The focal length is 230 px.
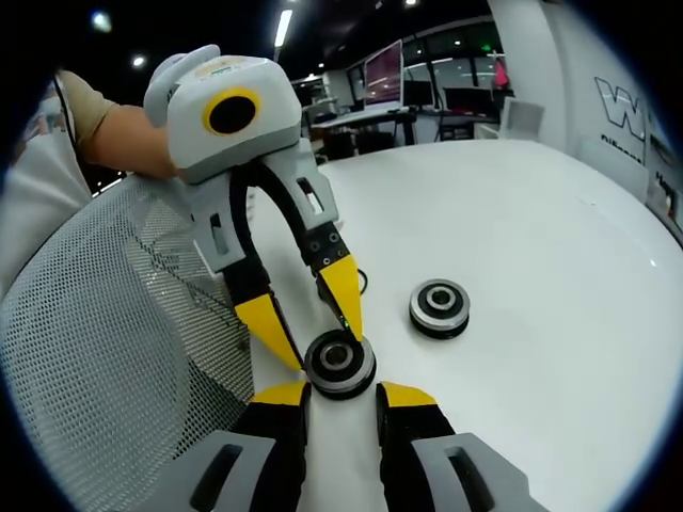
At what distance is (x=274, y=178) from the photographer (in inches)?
4.88

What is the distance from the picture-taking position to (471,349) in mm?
126

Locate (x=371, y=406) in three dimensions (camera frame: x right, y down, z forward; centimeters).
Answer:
(1.6, 7.9, 11.4)

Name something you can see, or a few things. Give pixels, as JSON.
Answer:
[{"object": "rubber ring", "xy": [311, 361]}]

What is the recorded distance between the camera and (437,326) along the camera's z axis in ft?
0.426

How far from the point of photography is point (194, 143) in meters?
0.080

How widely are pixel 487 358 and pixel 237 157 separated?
0.642ft

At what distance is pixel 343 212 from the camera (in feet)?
0.972

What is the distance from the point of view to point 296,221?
126 millimetres

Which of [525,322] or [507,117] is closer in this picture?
[525,322]

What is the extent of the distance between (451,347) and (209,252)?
159 mm

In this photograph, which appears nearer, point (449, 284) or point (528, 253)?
point (449, 284)

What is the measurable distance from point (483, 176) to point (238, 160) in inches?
15.75

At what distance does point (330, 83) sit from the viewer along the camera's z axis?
137.67 inches

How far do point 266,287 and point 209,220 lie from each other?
0.172 ft

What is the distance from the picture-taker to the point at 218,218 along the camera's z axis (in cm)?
11.4

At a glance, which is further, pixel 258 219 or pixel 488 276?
pixel 258 219

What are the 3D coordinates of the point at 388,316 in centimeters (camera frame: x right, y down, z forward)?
(3.3, 3.3, 16.1)
